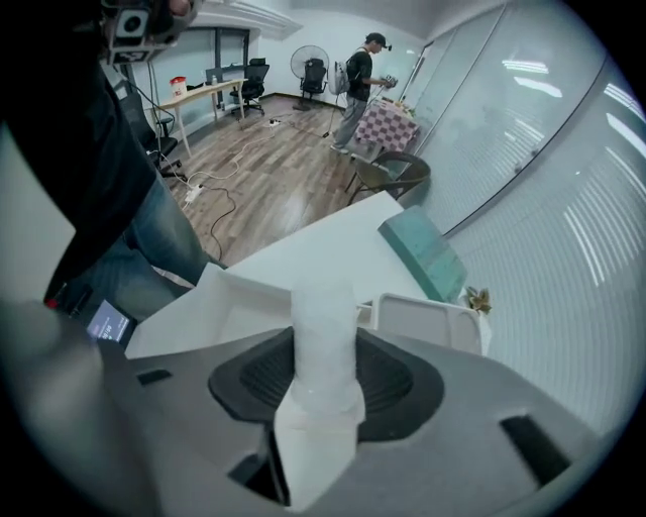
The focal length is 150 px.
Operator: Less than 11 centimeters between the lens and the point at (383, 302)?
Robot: No.
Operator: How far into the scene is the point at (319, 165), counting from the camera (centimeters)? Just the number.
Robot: 177.1
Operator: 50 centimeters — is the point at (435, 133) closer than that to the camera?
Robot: No.
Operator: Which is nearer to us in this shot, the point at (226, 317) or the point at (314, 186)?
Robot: point at (226, 317)
